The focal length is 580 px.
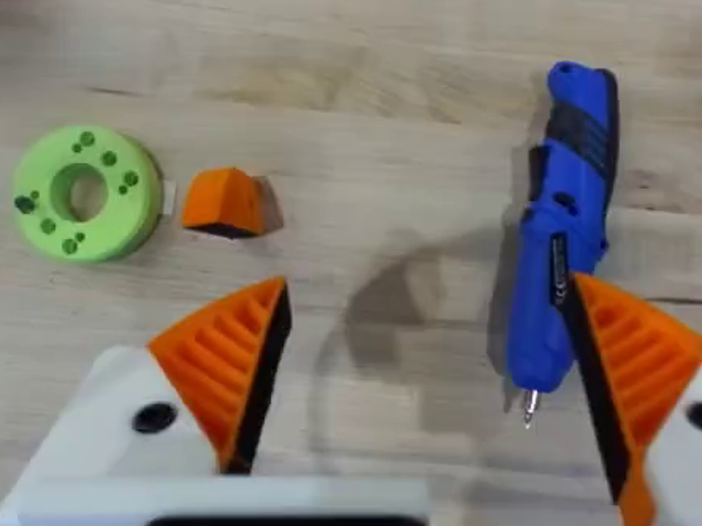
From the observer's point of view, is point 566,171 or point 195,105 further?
point 195,105

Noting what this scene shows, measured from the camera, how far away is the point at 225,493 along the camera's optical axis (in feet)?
0.389

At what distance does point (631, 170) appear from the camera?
1.216 feet

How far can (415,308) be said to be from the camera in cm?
38.4

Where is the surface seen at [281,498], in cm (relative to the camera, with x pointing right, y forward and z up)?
(-1.3, 11.4, -4.6)

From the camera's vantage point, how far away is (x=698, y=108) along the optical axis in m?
0.367

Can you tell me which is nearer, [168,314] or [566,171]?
[566,171]

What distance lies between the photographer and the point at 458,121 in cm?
38.5

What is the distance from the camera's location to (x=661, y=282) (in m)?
0.366

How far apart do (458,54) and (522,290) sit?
16.7cm

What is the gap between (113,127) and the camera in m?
0.412

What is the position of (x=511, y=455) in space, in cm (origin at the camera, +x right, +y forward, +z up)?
(10.6, 37.4, -12.8)

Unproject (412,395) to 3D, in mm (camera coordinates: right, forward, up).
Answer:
(41, 383, -88)

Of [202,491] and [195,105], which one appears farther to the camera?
[195,105]

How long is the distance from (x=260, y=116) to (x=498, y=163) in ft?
0.536

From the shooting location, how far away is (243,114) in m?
0.402

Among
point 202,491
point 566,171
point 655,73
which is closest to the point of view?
point 202,491

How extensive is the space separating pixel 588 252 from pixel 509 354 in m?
0.078

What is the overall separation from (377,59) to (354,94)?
0.029 metres

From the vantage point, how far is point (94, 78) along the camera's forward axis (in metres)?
0.414

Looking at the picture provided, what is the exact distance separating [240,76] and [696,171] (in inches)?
12.37

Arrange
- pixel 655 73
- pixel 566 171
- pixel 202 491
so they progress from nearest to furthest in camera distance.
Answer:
pixel 202 491
pixel 566 171
pixel 655 73

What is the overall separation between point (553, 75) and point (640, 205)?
0.344ft
